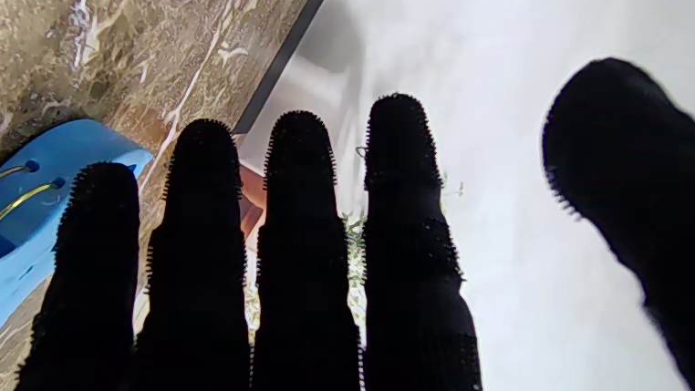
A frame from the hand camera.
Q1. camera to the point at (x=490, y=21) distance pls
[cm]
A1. 54.9 centimetres

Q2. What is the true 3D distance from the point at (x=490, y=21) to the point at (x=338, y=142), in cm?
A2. 21.7 centimetres

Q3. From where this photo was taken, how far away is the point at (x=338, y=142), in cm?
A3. 57.6 centimetres

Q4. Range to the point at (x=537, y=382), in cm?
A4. 60.6 centimetres

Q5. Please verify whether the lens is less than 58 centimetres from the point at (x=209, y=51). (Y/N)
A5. Y

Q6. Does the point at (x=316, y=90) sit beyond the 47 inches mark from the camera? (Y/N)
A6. N

